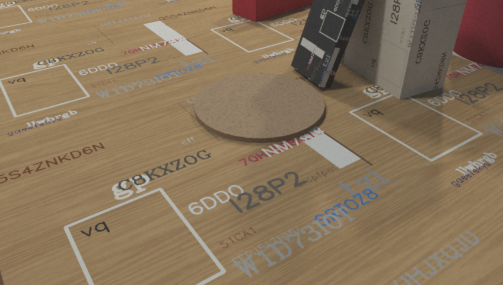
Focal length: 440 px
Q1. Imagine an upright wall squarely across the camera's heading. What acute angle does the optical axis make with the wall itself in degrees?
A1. 55

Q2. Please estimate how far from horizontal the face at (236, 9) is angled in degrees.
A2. 90

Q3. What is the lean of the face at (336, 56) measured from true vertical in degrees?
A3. 0

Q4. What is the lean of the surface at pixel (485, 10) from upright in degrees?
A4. 0

